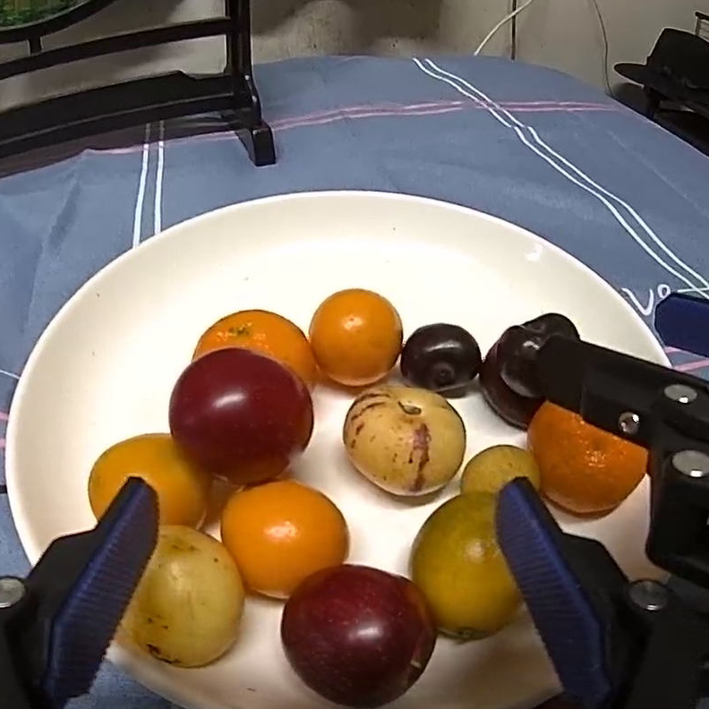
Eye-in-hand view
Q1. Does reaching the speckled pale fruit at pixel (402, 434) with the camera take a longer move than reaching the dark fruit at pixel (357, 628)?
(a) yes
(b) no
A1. a

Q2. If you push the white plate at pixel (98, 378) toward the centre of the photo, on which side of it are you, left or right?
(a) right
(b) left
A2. b

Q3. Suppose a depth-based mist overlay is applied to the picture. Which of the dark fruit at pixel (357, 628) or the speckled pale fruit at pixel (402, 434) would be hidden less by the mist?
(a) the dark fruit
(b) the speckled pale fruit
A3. a

